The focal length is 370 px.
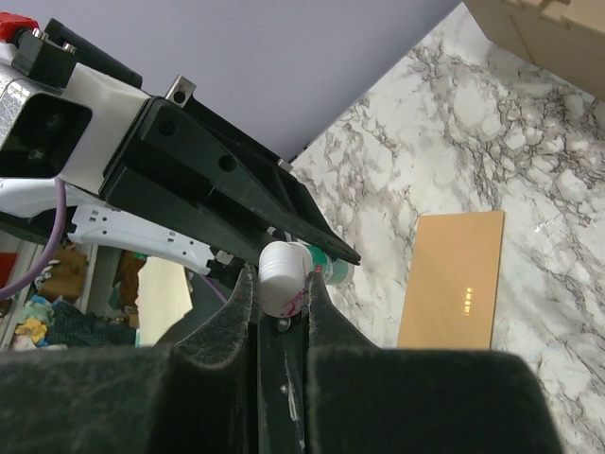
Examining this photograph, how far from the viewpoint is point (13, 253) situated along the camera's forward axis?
2.29 metres

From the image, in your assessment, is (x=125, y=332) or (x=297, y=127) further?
(x=125, y=332)

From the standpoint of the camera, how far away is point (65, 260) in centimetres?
217.7

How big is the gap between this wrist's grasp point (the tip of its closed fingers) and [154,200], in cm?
8.5

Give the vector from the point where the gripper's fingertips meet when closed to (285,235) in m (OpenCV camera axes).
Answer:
(-0.005, -0.017, 0.043)

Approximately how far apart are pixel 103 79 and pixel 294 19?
528 mm

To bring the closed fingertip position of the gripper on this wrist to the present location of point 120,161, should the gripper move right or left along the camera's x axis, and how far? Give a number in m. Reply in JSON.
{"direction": "left", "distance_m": 0.086}

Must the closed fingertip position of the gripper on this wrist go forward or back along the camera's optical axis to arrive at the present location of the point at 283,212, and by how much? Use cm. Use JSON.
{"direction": "forward", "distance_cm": 3.4}

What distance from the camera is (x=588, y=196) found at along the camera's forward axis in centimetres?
37.5

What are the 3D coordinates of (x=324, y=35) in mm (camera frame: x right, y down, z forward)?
(34, -342, 648)

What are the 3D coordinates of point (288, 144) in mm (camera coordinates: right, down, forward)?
(-36, -185, 802)

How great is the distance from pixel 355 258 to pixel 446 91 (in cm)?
48.0

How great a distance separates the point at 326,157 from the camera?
27.77 inches

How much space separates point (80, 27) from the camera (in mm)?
567

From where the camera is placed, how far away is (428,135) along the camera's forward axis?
21.74 inches

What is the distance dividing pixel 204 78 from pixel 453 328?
0.57 meters

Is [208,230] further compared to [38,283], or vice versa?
[38,283]

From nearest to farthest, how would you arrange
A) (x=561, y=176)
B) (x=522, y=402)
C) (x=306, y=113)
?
1. (x=522, y=402)
2. (x=561, y=176)
3. (x=306, y=113)

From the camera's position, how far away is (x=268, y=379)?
98 millimetres

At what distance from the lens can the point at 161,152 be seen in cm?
18.5

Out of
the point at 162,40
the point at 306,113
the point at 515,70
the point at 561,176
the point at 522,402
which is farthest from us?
the point at 306,113

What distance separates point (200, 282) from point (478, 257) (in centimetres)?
61.8

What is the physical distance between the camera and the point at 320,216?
0.21 meters

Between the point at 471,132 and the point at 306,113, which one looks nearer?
the point at 471,132

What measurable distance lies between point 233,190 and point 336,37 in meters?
0.57

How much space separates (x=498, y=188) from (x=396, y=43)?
0.38m

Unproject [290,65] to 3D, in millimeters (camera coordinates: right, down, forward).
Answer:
(-27, -300, 677)
